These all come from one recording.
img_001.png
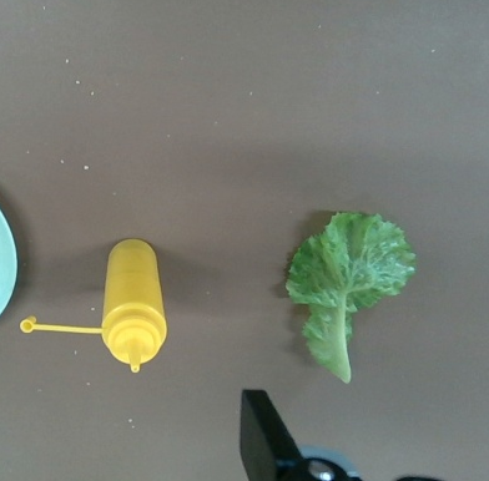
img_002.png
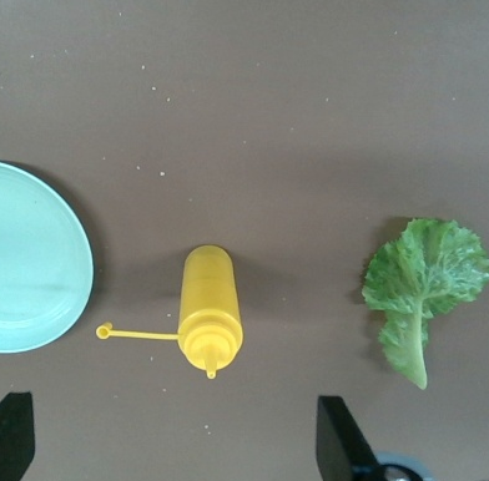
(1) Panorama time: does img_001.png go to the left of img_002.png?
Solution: No.
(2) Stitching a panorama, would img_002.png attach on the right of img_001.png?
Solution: No.
